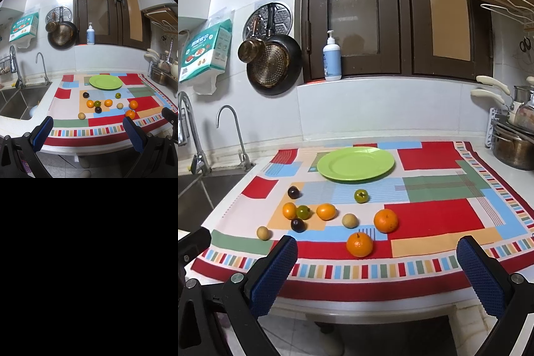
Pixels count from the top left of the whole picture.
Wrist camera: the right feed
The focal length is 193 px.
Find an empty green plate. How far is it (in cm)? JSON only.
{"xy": [355, 163], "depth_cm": 56.3}
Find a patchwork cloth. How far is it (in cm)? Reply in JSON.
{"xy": [434, 211], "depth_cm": 37.1}
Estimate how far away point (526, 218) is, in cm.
32.1
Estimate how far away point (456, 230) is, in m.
0.320
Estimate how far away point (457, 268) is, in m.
0.248
